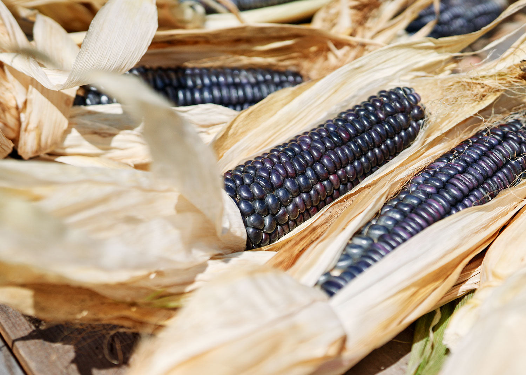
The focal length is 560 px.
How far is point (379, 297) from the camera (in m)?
0.254
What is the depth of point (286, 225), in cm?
31.3
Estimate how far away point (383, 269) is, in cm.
26.0
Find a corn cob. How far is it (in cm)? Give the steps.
Pixel: (205, 85)
Edge pixels: (77, 95), (301, 81)
Size in pixels = sqrt((301 - 77)**2 + (95 - 81)**2) = 224 px
Physical size ~ 16.5 cm
Distance = focal length * physical size / size in pixels = 560 * 16.5 / 224 = 41.2 cm
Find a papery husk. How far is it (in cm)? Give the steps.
Pixel: (128, 131)
Edge pixels: (47, 153), (236, 114)
Size in pixels = sqrt((236 - 47)**2 + (153 - 114)**2) = 193 px
Physical size ~ 12.2 cm
Distance = focal length * physical size / size in pixels = 560 * 12.2 / 193 = 35.4 cm
